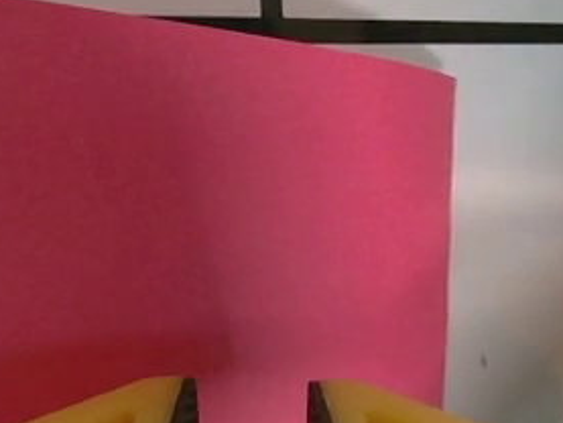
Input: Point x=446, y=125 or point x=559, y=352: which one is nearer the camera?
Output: point x=446, y=125
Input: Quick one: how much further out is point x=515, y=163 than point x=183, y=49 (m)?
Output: 0.039
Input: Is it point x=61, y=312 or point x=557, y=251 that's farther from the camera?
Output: point x=557, y=251
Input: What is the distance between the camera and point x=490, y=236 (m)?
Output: 0.147
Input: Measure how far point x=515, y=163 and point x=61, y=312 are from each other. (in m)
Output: 0.087
